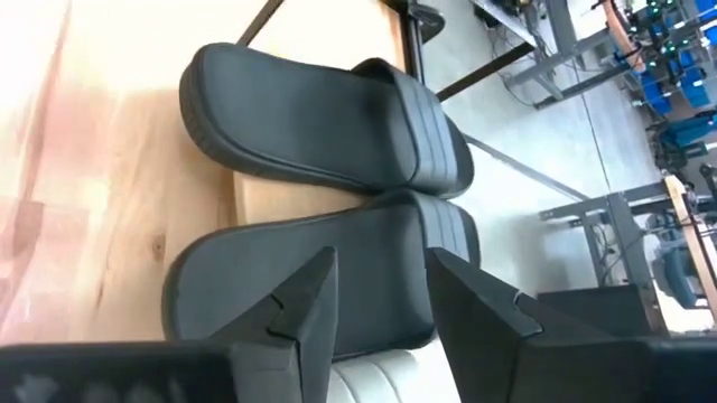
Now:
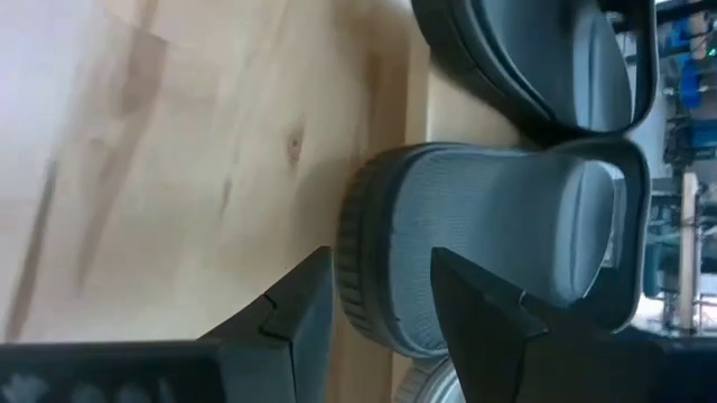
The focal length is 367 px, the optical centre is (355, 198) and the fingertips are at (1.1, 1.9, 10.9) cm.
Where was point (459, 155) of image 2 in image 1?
[244, 234]
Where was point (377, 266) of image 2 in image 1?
[174, 331]
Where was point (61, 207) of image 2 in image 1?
out of view
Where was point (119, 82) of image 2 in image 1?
[8, 236]
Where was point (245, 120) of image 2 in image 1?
[113, 239]
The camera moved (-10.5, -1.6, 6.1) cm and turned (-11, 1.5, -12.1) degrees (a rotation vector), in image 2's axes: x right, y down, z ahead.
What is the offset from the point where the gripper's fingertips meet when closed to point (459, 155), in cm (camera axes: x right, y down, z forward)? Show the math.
In image 1: (244, 234)
Lens distortion: small
Corrected for the turn = (244, 234) rotated by (11, -1.5, 12.1) degrees = (235, 138)
Shift in x = 235 - 459 = -224 px
Pixels from centre = 235 - 355 = -120 px
Depth = (focal length · move right - pixels from centre · move ahead) / shift = (367 · (-10.5) - (-120) · 6.1) / (-224) = (-3853.5 - (-732)) / (-224) = -3121.5 / (-224) = 13.9 cm
Right of the camera = (x - centre x) · depth / focal length = (459 - 355) · 13.9 / 367 = 3.9 cm
Down from the camera = (y - centre y) · depth / focal length = (155 - 198) · 13.9 / 367 = -1.6 cm
From the fingertips = (right, down, depth) - fingertips = (3.9, -1.6, 13.9) - (1.1, 1.9, 10.9) = (2.8, -3.5, 3.0) cm
Between the fingers? no
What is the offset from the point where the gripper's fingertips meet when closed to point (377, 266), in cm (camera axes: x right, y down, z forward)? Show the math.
In image 1: (174, 331)
Lens distortion: small
Corrected for the turn = (174, 331) rotated by (11, -1.5, 12.1) degrees = (153, 217)
Shift in x = 153 - 377 = -224 px
Pixels from centre = 153 - 355 = -202 px
Depth = (focal length · move right - pixels from centre · move ahead) / shift = (367 · (-10.5) - (-202) · 6.1) / (-224) = (-3853.5 - (-1232.2)) / (-224) = -2621.3 / (-224) = 11.7 cm
Right of the camera = (x - centre x) · depth / focal length = (377 - 355) · 11.7 / 367 = 0.7 cm
Down from the camera = (y - centre y) · depth / focal length = (266 - 198) · 11.7 / 367 = 2.2 cm
From the fingertips = (right, down, depth) - fingertips = (0.7, 2.2, 11.7) - (1.1, 1.9, 10.9) = (-0.4, 0.3, 0.8) cm
Between the fingers? maybe
